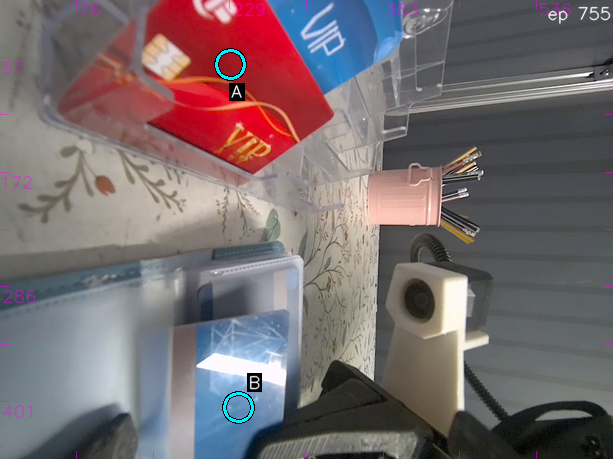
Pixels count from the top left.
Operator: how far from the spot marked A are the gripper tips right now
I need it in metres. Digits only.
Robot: 0.100
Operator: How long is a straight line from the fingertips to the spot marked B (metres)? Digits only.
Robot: 0.034
